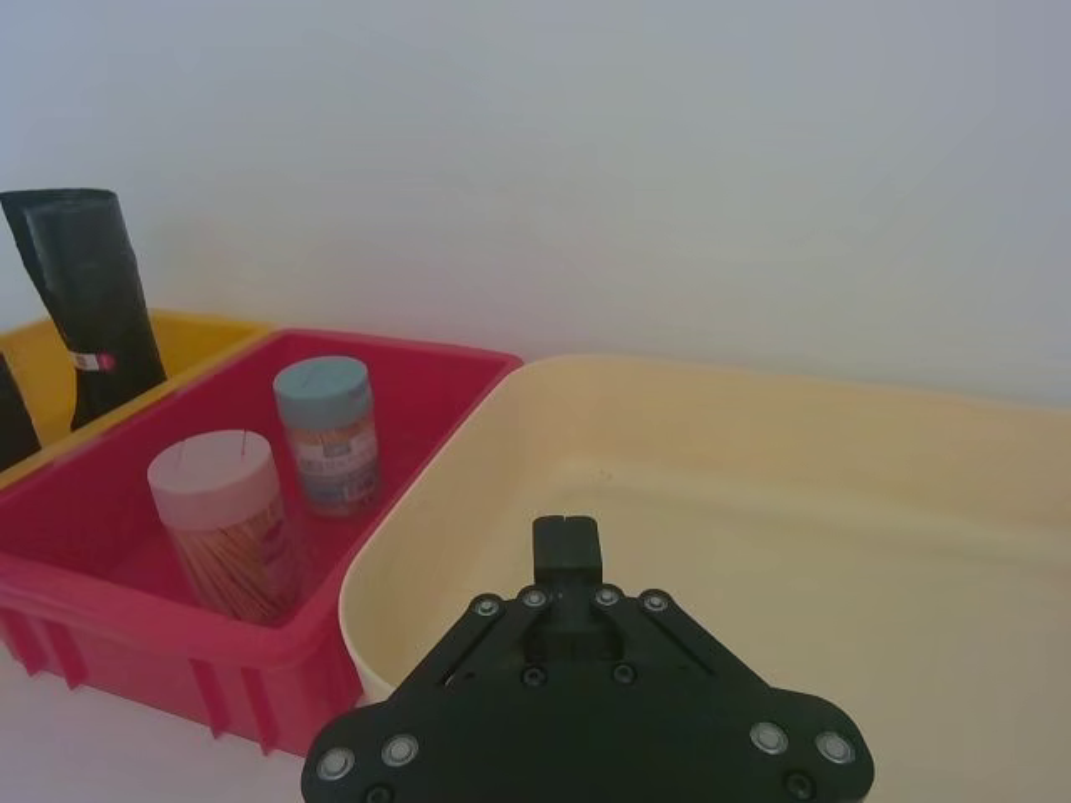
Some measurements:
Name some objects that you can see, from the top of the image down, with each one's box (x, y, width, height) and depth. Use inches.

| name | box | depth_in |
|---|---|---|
| black plastic bag | [0, 189, 166, 239] | 14.0 |
| yellow plastic bin | [0, 309, 271, 179] | 18.2 |
| red plastic bin | [0, 330, 520, 423] | 9.0 |
| black plastic bag | [0, 353, 40, 119] | 13.0 |
| beige plastic bin | [341, 356, 730, 447] | 13.5 |
| blue lid toothpick container | [273, 356, 105, 161] | 13.1 |
| pink lid toothpick container | [147, 430, 153, 194] | 10.3 |

